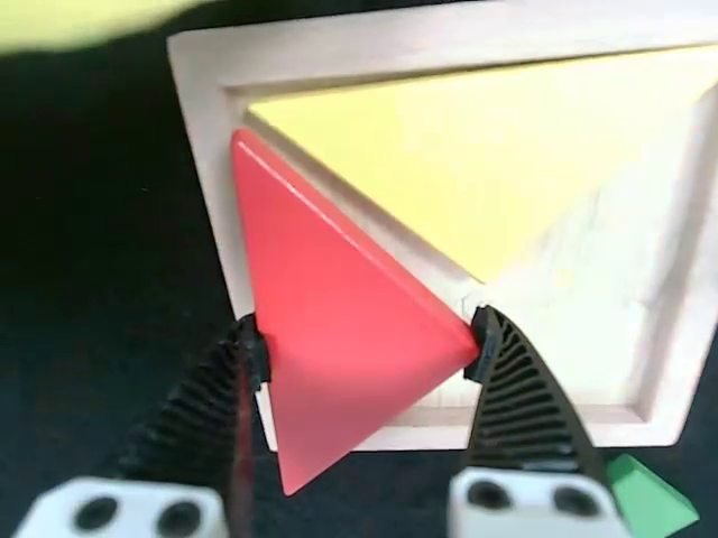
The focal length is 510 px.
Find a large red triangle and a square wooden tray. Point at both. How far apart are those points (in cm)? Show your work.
Large red triangle: at (327, 281), depth ≈ 11.2 cm
Square wooden tray: at (203, 135), depth ≈ 11.8 cm
Offset in the image plane ≈ 4.4 cm
Depth offset = 11.8 - 11.2 = 0.6 cm
Total distance = √(offset in the image plane² + depth offset²) = √(4.4² + 0.6²) = 4.4 cm
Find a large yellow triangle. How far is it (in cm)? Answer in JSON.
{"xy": [482, 147], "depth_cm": 11.6}
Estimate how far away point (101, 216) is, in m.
0.132
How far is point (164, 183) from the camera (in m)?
0.128
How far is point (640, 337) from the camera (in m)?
0.149
